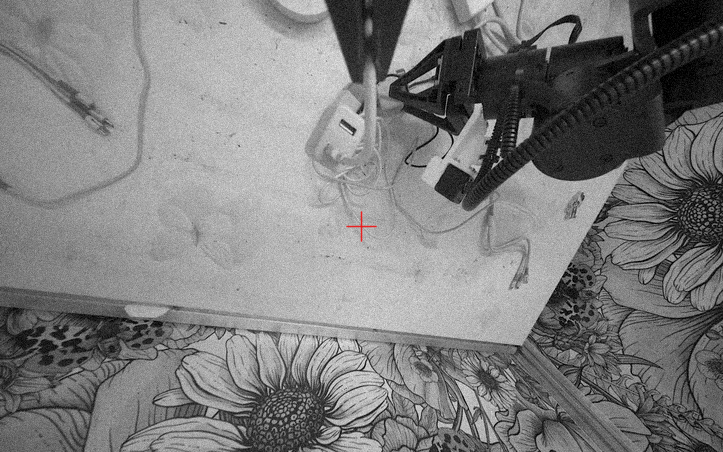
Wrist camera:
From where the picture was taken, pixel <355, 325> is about 19 inches away.
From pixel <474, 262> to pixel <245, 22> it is 21 inches.
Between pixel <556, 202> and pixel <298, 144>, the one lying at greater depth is pixel <556, 202>.
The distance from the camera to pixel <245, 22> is 12 inches.
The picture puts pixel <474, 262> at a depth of 21 inches.
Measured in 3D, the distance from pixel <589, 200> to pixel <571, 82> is 20 inches.
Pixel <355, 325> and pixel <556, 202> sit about 19 inches from each other.
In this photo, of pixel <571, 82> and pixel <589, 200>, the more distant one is pixel <589, 200>.
